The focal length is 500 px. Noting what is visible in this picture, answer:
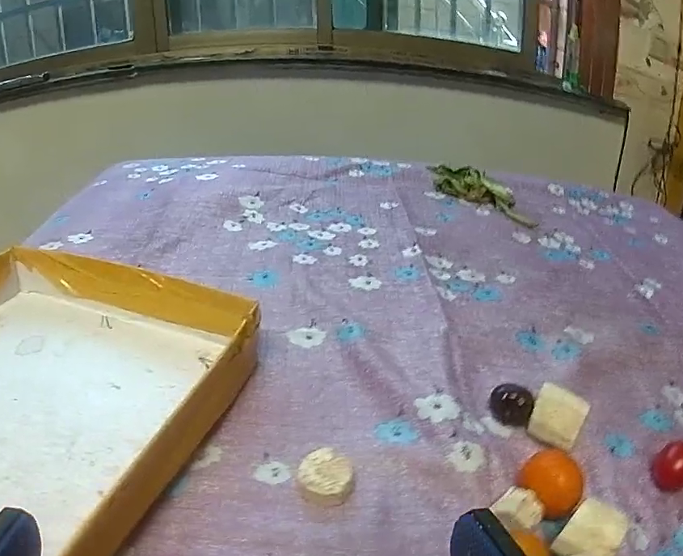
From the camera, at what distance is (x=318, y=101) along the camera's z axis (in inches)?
49.24

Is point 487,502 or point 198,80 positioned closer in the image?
point 487,502

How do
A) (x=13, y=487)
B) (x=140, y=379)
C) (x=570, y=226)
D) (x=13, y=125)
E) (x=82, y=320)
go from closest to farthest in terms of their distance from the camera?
(x=13, y=487) < (x=140, y=379) < (x=82, y=320) < (x=570, y=226) < (x=13, y=125)

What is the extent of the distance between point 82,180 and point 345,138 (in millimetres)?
750

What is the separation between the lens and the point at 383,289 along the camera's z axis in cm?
40.4

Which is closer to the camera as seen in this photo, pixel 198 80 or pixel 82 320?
pixel 82 320

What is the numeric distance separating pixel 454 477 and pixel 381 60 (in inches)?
46.85

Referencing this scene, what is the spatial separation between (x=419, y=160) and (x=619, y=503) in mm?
1193

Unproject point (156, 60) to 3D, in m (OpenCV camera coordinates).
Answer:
(-0.463, -0.609, 1.192)

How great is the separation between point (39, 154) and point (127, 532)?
4.549ft

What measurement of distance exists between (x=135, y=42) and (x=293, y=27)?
45.1cm

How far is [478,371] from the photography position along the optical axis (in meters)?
0.318

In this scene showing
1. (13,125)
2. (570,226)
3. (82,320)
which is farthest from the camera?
(13,125)

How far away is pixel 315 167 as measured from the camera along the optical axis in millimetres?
662

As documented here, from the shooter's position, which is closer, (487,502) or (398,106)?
(487,502)

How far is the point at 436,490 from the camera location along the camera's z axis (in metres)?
0.233

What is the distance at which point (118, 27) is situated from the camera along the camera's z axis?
4.215 ft

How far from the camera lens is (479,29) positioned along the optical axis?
4.457 feet

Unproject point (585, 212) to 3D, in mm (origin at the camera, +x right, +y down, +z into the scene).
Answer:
(343, -102, 634)

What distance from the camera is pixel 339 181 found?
2.056 ft

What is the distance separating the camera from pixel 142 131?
1.244m

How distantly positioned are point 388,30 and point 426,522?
1.372 metres

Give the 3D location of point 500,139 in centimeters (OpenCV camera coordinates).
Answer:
(45.5, -39.6, 131.7)
